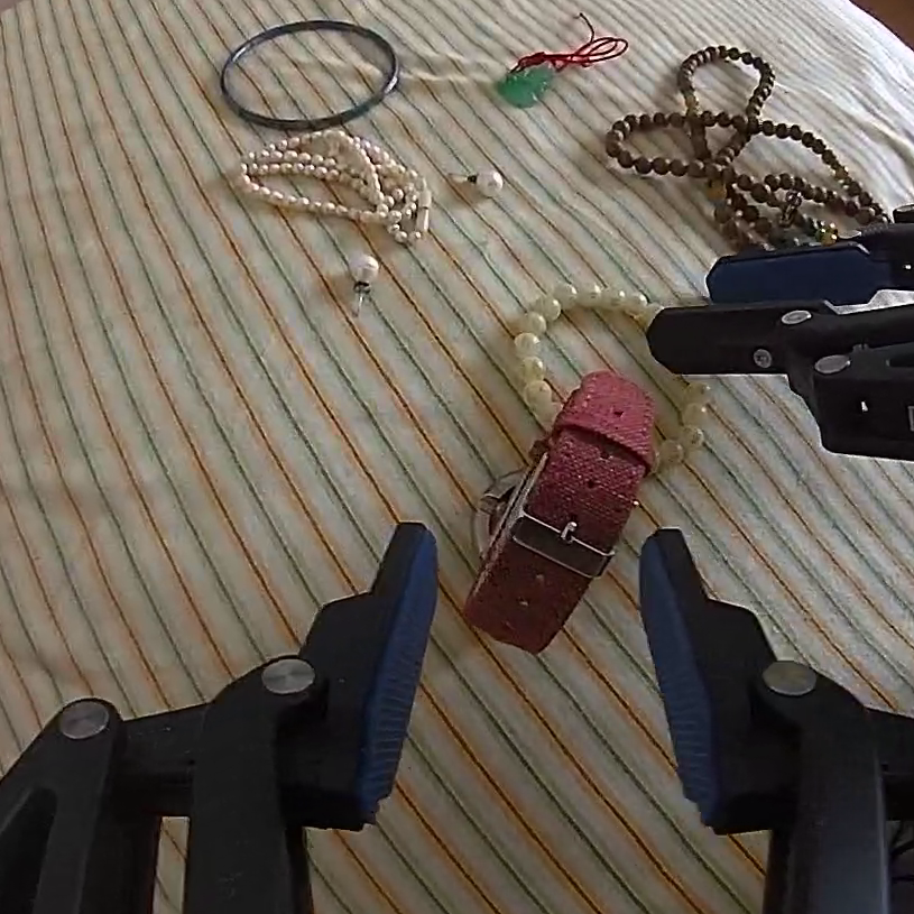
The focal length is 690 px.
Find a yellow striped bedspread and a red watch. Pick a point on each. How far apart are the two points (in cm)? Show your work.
Yellow striped bedspread: at (139, 435), depth ≈ 16.3 cm
Red watch: at (557, 532), depth ≈ 12.5 cm
Offset in the image plane ≈ 11.0 cm
Depth offset = 16.3 - 12.5 = 3.8 cm
Straight-line distance = √(offset in the image plane² + depth offset²) = √(11.0² + 3.8²) = 11.6 cm
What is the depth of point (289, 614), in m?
0.151
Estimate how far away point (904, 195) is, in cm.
27.6
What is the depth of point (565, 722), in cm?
15.0
